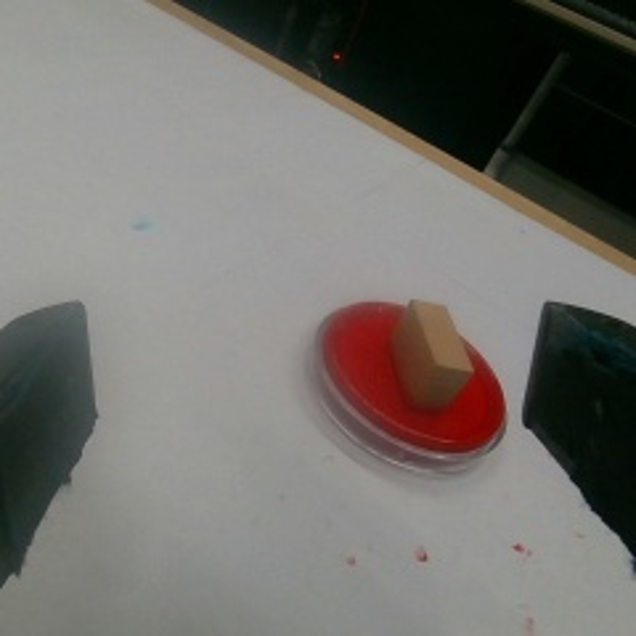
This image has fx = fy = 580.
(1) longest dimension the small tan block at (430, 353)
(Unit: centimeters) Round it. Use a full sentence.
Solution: Tip to tip, the small tan block at (430, 353) measures about 4 cm.
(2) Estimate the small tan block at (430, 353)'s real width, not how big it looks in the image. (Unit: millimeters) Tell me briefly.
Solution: The small tan block at (430, 353) is roughly 25 mm across.
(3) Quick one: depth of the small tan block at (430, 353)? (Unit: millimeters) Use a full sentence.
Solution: The small tan block at (430, 353) has a depth from the camera of 195 mm.
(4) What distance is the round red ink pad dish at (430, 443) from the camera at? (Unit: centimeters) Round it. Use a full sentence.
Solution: The round red ink pad dish at (430, 443) has a depth from the camera of 20 cm.
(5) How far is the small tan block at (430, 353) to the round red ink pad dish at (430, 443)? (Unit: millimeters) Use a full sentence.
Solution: The direct distance between the small tan block at (430, 353) and the round red ink pad dish at (430, 443) works out to 31 mm.
